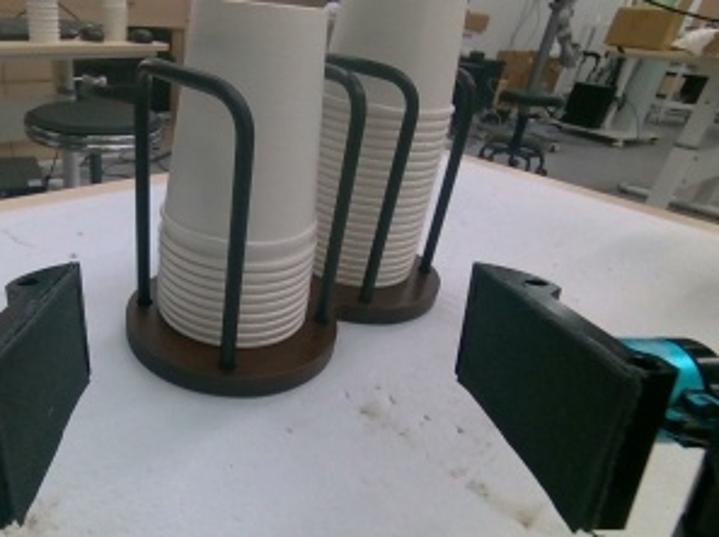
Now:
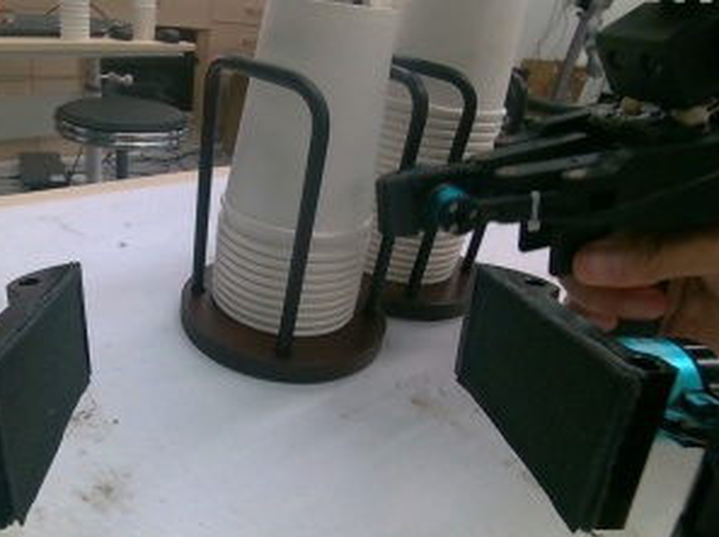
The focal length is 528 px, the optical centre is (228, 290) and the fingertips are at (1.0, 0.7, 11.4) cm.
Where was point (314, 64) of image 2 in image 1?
[241, 68]
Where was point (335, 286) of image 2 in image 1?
[279, 295]
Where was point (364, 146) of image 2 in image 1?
[300, 149]
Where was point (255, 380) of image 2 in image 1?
[198, 396]
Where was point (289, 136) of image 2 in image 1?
[221, 143]
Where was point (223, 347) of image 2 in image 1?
[166, 361]
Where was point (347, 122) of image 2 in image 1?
[281, 125]
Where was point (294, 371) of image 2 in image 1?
[238, 384]
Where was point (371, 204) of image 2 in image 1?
[313, 208]
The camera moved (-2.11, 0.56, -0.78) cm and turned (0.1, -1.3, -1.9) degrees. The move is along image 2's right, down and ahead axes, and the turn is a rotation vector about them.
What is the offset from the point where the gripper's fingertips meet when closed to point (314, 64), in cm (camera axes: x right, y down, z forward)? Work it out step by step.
Match in image 1: (241, 68)
Lens distortion: small
Without the rotation = (241, 68) rotated by (-0.1, 1.3, 1.9) degrees = (260, 70)
Parallax in x = 260 - 314 = -54 px
Pixels from centre = 260 - 228 = 32 px
Depth = (focal length × move right - pixels from centre × move ahead) / parallax = (528 × (-2.11) - 32 × (-0.78)) / (-54) = (-1114.08 - (-24.96)) / (-54) = -1089.12 / (-54) = 20.2 cm
Right of the camera = (x - centre x) × depth / focal length = (314 - 228) × 20.2 / 528 = 3.3 cm
Down from the camera = (y - centre y) × depth / focal length = (64 - 290) × 20.2 / 528 = -8.6 cm
Offset = (right, down, depth) - fingertips = (3.3, -8.6, 20.2) - (1.0, 0.7, 11.4) = (2.3, -9.3, 8.8) cm
Between the fingers? no
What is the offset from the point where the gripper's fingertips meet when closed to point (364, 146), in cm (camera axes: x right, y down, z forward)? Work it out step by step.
Match in image 1: (300, 149)
Lens distortion: small
Without the rotation = (300, 149) rotated by (-0.1, 1.3, 1.9) degrees = (317, 152)
Parallax in x = 317 - 364 = -47 px
Pixels from centre = 317 - 228 = 89 px
Depth = (focal length × move right - pixels from centre × move ahead) / parallax = (528 × (-2.11) - 89 × (-0.78)) / (-47) = (-1114.08 - (-69.42)) / (-47) = -1044.66 / (-47) = 22.2 cm
Right of the camera = (x - centre x) × depth / focal length = (364 - 228) × 22.2 / 528 = 5.7 cm
Down from the camera = (y - centre y) × depth / focal length = (146 - 290) × 22.2 / 528 = -6.1 cm
Offset = (right, down, depth) - fingertips = (5.7, -6.1, 22.2) - (1.0, 0.7, 11.4) = (4.7, -6.8, 10.8) cm
Between the fingers? no
